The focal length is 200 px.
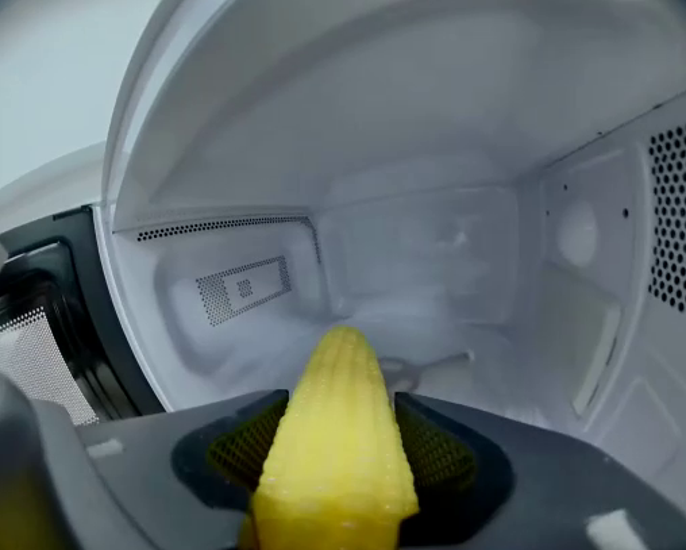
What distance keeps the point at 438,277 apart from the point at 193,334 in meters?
0.306

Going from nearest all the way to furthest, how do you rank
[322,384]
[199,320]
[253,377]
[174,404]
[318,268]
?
[322,384] → [174,404] → [199,320] → [253,377] → [318,268]

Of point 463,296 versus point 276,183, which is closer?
point 276,183

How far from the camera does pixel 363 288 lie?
0.338 meters

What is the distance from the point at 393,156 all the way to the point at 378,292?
0.663 feet

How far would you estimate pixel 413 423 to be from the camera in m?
0.065

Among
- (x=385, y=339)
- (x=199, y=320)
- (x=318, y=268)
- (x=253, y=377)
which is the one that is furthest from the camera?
(x=318, y=268)

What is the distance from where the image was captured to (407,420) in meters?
0.070

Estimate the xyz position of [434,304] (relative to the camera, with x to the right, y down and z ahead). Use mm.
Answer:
(134, 42, 281)

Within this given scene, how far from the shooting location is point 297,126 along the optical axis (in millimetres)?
114

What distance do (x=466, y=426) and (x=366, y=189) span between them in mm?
263

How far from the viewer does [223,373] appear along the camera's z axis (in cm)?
18.3

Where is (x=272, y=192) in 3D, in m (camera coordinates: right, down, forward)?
(-0.074, -0.087, 0.202)

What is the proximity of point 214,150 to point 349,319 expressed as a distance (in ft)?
0.902

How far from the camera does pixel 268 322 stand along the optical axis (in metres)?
0.268

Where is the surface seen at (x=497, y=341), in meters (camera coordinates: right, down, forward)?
(0.175, 0.071, 0.189)

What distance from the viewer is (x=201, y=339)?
17.7 cm

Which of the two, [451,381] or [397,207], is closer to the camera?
[451,381]

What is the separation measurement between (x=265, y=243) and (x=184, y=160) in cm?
16.5

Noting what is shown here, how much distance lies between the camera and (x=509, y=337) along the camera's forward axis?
18.2 centimetres

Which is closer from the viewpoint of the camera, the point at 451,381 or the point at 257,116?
the point at 257,116

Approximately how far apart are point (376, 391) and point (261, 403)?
0.050m

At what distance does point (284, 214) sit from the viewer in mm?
261
